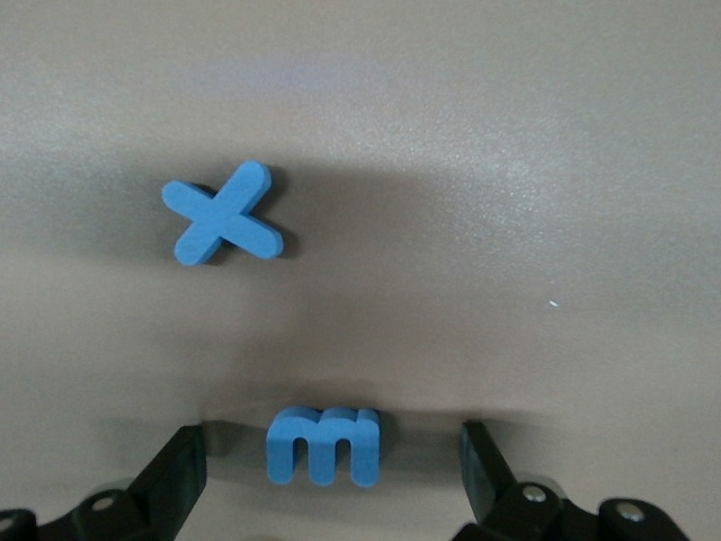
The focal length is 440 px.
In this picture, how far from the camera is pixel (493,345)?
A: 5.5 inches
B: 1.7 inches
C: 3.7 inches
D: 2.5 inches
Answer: A
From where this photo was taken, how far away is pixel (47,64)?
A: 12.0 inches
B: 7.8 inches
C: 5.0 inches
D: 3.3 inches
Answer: C
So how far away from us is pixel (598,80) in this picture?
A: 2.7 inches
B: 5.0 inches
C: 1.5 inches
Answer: B
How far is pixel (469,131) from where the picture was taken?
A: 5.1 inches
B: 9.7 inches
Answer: A
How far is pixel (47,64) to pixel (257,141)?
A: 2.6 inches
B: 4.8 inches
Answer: A
